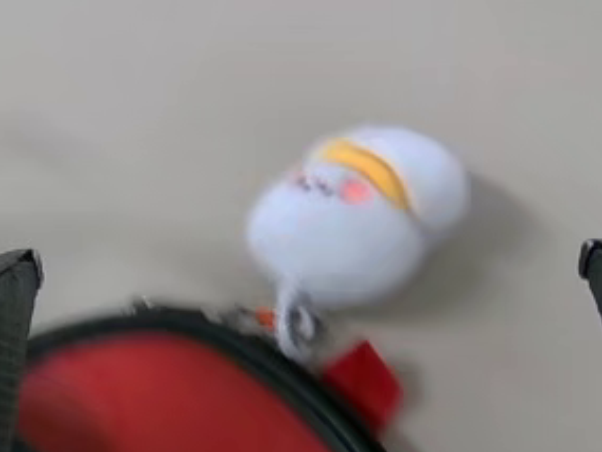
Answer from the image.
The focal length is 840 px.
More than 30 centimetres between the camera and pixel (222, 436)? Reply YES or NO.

NO.

